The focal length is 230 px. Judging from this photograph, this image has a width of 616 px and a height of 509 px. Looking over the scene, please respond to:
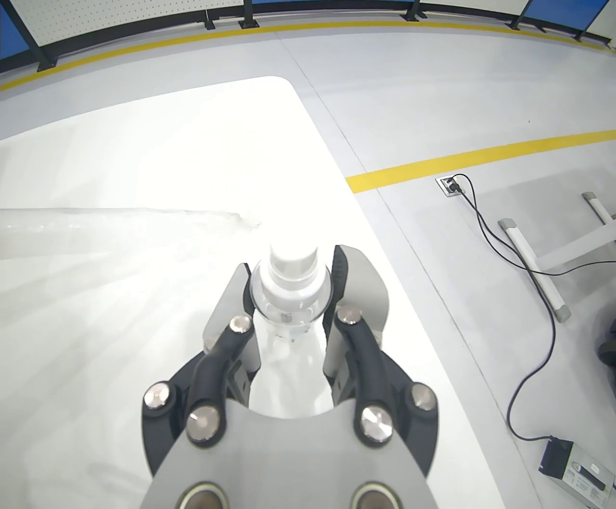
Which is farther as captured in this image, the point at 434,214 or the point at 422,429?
the point at 434,214

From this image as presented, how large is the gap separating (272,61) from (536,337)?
194.2 cm

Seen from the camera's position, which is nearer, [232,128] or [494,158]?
[232,128]

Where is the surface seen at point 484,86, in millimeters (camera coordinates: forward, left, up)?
(1498, -1305, 1198)

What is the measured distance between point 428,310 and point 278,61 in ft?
5.461

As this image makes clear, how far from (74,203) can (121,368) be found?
0.585ft

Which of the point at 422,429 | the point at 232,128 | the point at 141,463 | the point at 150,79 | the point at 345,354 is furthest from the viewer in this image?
the point at 150,79

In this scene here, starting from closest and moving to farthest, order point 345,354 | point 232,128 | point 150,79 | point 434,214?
point 345,354, point 232,128, point 434,214, point 150,79

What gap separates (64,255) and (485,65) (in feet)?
8.725

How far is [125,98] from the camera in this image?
1182 mm

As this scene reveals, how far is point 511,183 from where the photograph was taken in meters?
1.089

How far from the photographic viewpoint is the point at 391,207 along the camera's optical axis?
38.74 inches

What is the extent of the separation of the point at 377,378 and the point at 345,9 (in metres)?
2.714

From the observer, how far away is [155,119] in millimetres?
279

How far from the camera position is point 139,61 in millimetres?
1322

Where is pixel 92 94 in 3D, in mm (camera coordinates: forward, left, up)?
(1177, 1143, 890)

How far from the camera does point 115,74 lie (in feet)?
4.127

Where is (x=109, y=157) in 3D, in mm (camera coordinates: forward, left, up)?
(253, 216, 111)

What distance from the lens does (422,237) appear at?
0.924 meters

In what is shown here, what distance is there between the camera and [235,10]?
5.040 ft

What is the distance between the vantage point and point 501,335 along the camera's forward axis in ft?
2.544

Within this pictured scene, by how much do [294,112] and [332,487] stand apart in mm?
341

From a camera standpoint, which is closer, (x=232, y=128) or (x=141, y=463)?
(x=141, y=463)
